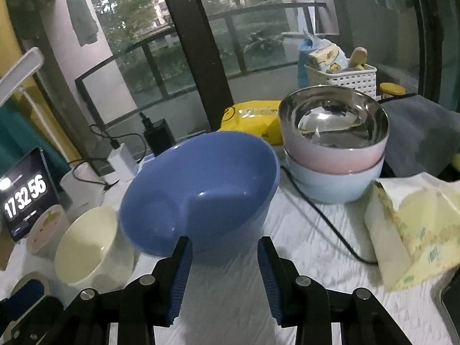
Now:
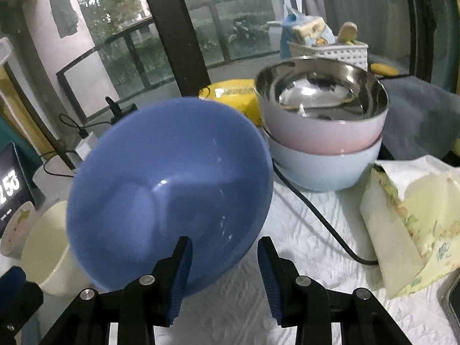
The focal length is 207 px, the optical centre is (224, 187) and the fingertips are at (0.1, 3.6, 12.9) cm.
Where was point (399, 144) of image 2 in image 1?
[400, 161]
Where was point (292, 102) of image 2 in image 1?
[309, 126]
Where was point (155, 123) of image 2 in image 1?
[189, 152]
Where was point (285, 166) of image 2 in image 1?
[303, 183]
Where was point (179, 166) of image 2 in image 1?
[205, 184]
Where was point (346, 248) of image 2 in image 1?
[351, 251]
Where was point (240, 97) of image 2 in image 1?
[262, 118]
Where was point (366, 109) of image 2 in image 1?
[371, 134]
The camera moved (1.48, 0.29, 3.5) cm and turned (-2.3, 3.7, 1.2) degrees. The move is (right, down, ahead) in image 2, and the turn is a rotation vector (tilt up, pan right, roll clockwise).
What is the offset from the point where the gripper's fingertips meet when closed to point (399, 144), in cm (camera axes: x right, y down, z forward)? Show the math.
Match in image 1: (400, 161)
Lens distortion: too large to triangulate
Depth by eye ≈ 15.7 cm
Right of the camera ≈ 18.5 cm
Down from the camera ≈ -4.5 cm
From the fingertips = (right, down, depth) - fingertips = (18.5, -4.5, 15.7) - (0.1, 3.6, 12.9) = (18.4, -8.1, 2.8) cm
Is that point where the fingertips would close? no
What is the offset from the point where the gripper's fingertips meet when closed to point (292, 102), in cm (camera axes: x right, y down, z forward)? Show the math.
Match in image 1: (309, 126)
Lens distortion: too large to triangulate
Depth by eye ≈ 17.4 cm
Right of the camera ≈ 6.3 cm
Down from the camera ≈ -7.9 cm
From the fingertips = (right, down, depth) - fingertips = (6.3, -7.9, 17.4) - (0.1, 3.6, 12.9) = (6.2, -11.5, 4.5) cm
Is that point where the fingertips would close? no
